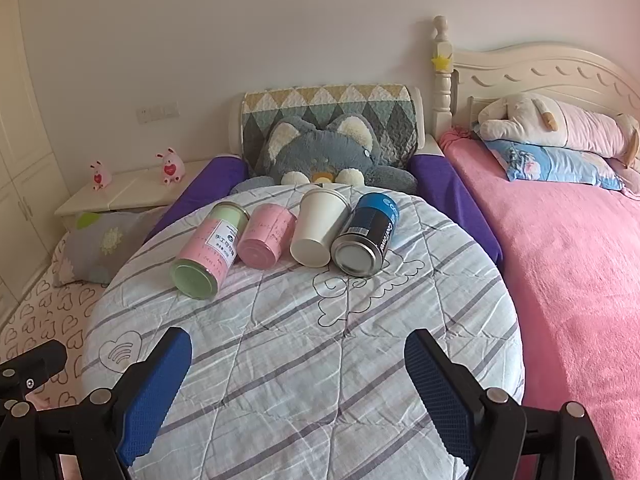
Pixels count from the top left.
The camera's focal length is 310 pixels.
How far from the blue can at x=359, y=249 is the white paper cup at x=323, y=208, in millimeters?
~85 millimeters

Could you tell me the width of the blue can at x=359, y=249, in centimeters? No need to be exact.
~6 centimeters

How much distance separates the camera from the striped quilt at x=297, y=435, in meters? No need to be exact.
~0.23 meters

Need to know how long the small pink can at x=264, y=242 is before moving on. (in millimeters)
~89 millimeters

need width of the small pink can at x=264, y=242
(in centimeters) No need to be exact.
~6 centimeters

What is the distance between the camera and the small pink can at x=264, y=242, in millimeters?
~384 millimeters

